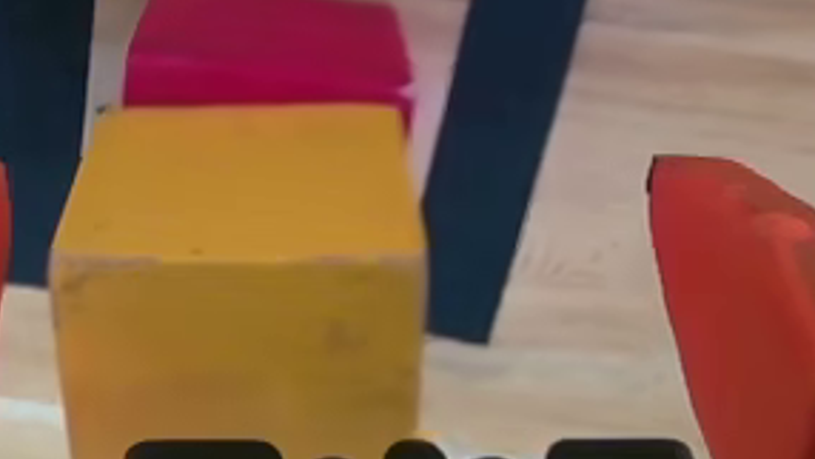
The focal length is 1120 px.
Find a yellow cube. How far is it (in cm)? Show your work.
Position in the image: (240, 246)
Edges: (54, 324), (425, 281)
Apparent span = sqrt((425 - 54)^2 + (324 - 281)^2) = 373 px
Physical span ≈ 4.1 cm
Distance = focal length * physical span / apparent span = 1120 * 4.1 / 373 = 12.3 cm
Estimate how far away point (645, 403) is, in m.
0.222
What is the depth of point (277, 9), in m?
0.180
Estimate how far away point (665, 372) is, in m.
0.219
